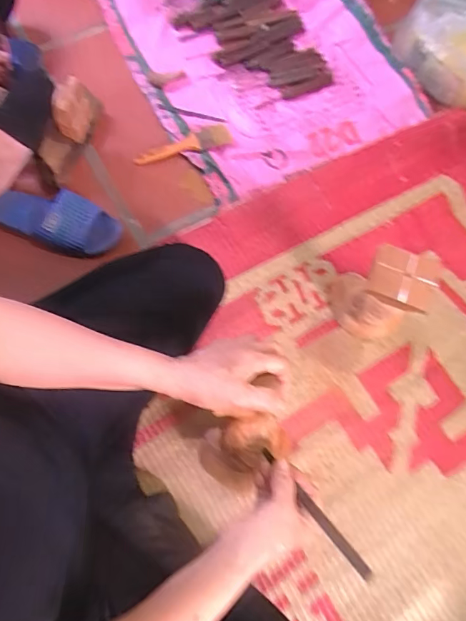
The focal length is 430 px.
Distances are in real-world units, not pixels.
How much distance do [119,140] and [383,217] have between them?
19.01 inches

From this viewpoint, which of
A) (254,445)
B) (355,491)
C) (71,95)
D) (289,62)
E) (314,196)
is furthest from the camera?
(289,62)

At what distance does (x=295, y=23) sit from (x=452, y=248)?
22.26 inches

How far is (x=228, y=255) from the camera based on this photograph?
728 mm

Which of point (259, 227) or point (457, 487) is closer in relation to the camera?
point (457, 487)

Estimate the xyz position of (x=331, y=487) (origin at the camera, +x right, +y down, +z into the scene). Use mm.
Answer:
(137, 248, 600)

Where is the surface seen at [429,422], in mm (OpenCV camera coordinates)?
(289, 166, 647)

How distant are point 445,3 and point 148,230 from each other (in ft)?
2.205

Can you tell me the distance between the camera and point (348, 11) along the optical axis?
88.1 centimetres

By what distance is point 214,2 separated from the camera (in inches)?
35.60

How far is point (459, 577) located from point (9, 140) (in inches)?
34.83

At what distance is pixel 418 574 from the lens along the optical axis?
1.847ft

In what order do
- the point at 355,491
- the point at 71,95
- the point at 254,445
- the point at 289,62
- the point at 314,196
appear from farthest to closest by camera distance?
the point at 289,62, the point at 314,196, the point at 71,95, the point at 355,491, the point at 254,445

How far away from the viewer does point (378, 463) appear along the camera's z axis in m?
0.619

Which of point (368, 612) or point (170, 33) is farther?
point (170, 33)

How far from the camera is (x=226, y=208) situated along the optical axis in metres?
0.750

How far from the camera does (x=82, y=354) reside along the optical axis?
402 mm

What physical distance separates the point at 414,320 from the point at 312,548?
1.211 feet

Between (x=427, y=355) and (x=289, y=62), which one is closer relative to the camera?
(x=427, y=355)

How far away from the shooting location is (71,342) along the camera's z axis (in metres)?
0.400

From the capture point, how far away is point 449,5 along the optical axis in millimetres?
806

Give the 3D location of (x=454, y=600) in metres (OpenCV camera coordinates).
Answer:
(0.281, 0.370, 0.551)

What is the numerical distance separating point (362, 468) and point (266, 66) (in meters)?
0.764
